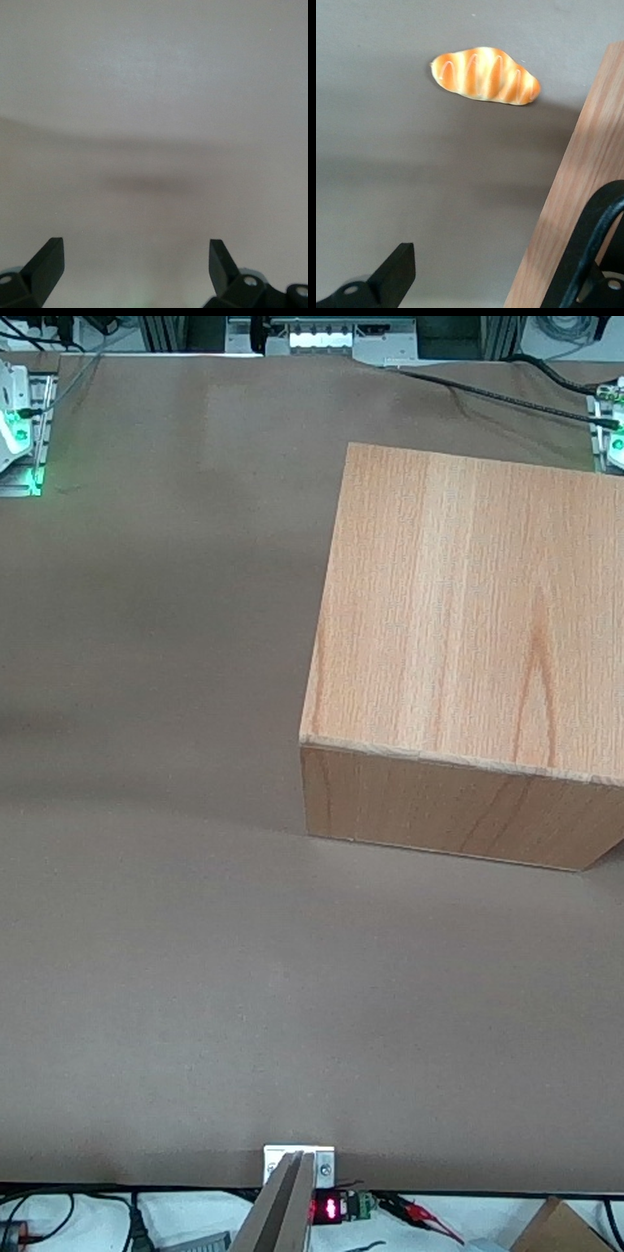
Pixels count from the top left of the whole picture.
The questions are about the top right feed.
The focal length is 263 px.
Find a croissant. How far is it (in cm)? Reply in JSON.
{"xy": [485, 76], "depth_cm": 29.8}
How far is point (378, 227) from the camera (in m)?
0.353
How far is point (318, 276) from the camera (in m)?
0.352
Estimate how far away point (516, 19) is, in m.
0.323
